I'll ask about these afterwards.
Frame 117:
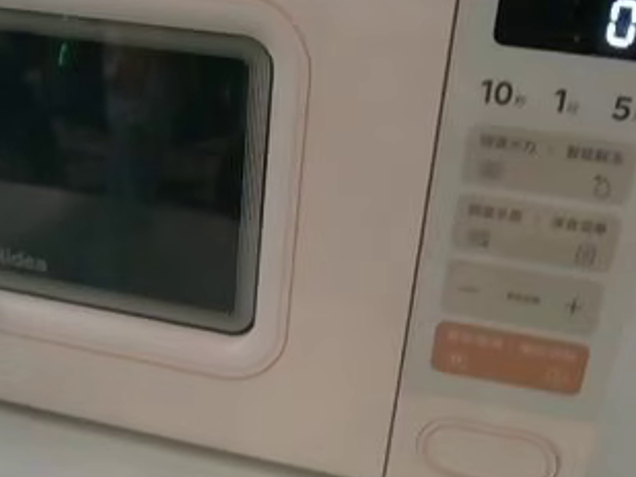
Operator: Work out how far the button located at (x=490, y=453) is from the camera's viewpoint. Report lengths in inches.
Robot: 13.0 inches.
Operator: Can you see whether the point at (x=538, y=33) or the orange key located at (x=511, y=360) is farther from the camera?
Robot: The orange key located at (x=511, y=360).
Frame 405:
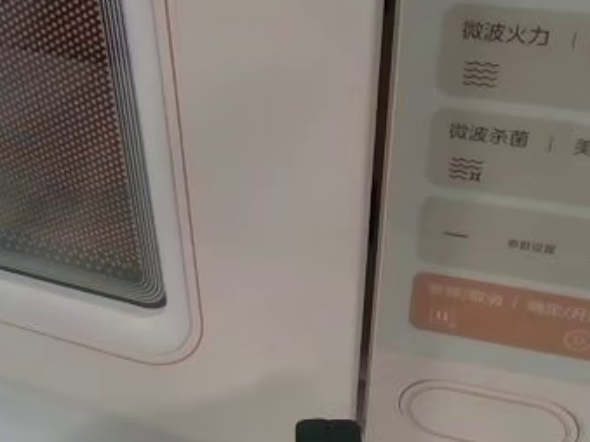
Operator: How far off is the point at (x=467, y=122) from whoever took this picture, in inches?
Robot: 6.6 inches.
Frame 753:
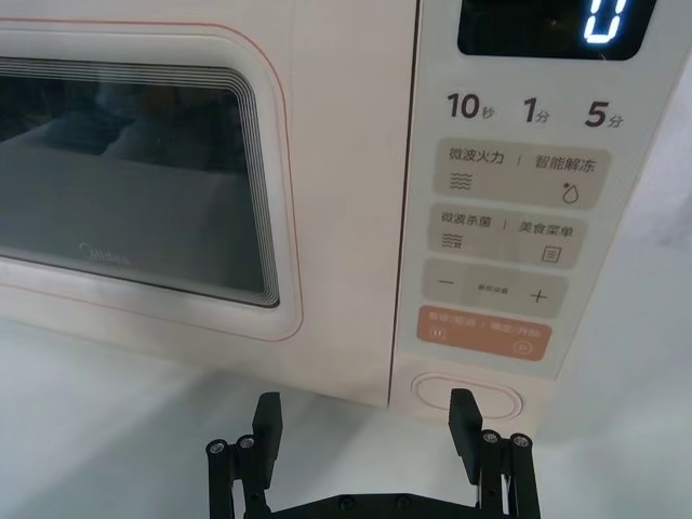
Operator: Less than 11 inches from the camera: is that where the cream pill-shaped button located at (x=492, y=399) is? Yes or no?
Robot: Yes.
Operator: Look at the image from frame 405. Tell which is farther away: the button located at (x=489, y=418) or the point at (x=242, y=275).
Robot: The button located at (x=489, y=418).
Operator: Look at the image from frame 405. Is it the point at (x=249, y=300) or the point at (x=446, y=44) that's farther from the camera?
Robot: The point at (x=249, y=300).
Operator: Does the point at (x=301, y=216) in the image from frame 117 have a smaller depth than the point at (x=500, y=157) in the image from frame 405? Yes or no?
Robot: No.
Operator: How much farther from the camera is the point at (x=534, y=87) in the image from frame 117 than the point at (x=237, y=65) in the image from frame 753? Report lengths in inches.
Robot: 4.8 inches.
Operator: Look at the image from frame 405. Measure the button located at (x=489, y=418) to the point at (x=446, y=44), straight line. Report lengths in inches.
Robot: 5.0 inches.
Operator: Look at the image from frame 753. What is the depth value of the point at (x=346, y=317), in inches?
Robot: 8.5 inches.
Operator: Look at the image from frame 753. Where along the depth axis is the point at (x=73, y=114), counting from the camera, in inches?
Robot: 7.7 inches.
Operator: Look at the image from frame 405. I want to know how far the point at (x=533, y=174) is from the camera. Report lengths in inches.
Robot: 6.7 inches.
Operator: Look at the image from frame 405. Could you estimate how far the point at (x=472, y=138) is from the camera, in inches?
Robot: 6.7 inches.
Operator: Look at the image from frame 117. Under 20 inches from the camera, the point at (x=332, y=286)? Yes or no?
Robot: Yes.
